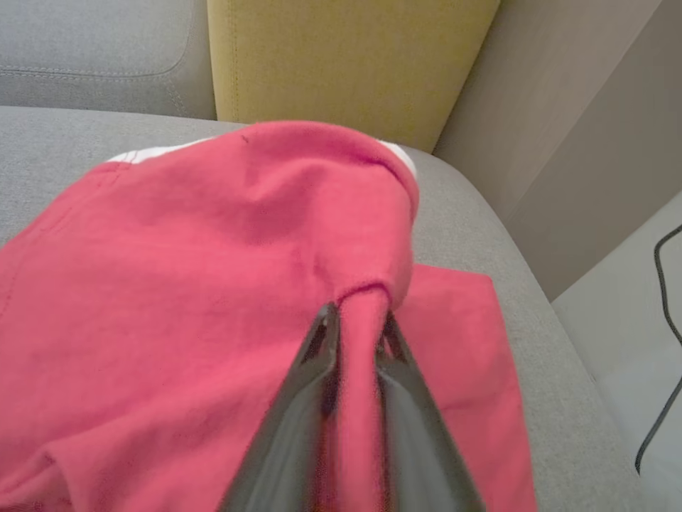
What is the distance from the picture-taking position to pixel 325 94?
18.34 inches

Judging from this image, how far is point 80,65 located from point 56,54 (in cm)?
2.5

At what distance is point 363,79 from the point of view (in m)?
0.466

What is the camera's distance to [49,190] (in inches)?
8.63

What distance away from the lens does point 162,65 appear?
0.413m

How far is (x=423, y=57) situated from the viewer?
46.6 cm

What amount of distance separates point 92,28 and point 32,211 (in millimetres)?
370

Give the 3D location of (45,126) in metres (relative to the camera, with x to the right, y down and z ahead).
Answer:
(-0.214, -0.094, 0.259)

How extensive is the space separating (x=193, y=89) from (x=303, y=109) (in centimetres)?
13.2

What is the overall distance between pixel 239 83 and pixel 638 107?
454 mm

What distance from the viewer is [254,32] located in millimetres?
390

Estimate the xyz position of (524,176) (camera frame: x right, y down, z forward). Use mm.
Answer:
(236, -102, 451)

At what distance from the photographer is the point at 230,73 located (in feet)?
1.368

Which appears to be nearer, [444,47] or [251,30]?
[251,30]

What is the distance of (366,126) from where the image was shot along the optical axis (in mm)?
525

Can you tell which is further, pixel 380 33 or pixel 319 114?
pixel 319 114

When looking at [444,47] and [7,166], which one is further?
[444,47]
